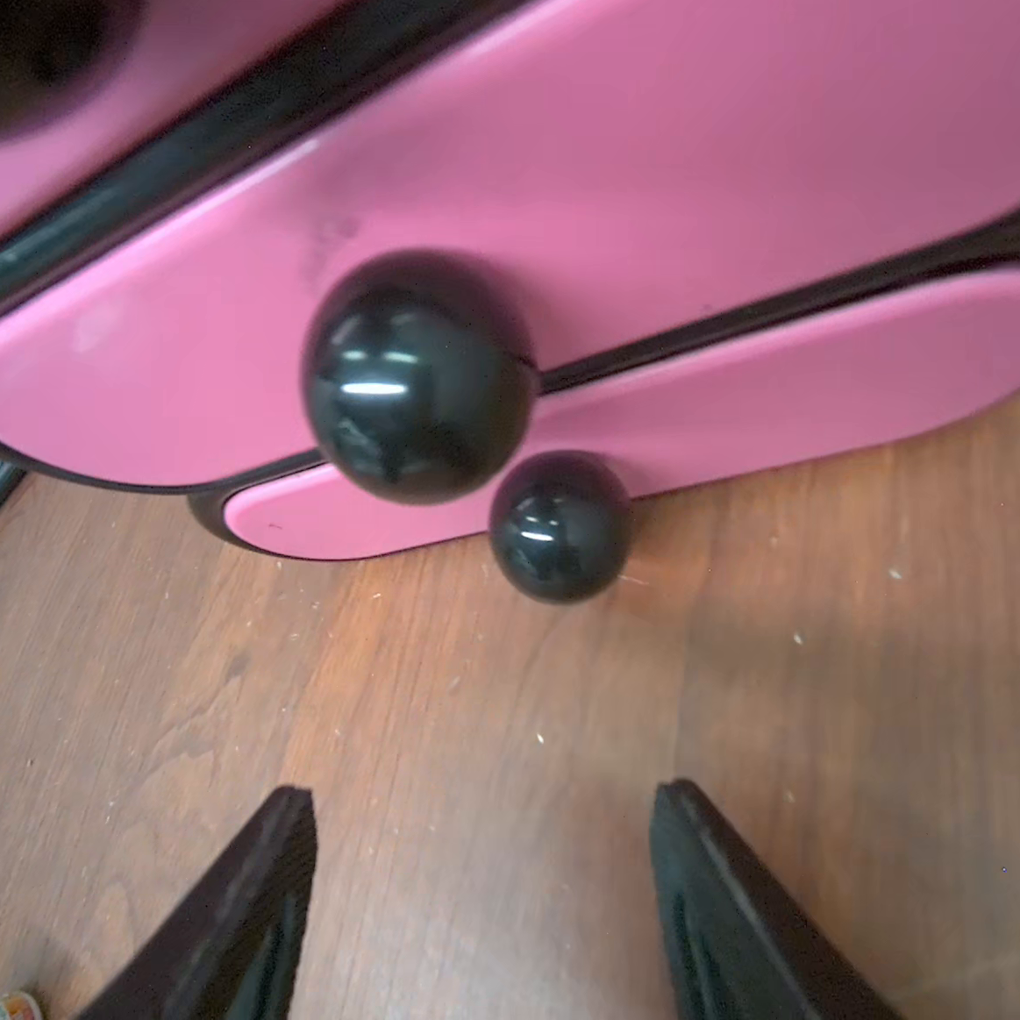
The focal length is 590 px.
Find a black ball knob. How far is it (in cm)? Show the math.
Location: (419, 374)
Endpoints: (330, 294), (502, 466)
Apparent size = √((502 - 330)² + (466 - 294)²) = 243 px
Physical size ≈ 2.9 cm
Distance from the camera = focal length · physical size / apparent size = 590 · 2.9 / 243 = 7.0 cm
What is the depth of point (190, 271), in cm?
7.8
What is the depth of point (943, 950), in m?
0.101
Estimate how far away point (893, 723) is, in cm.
11.4
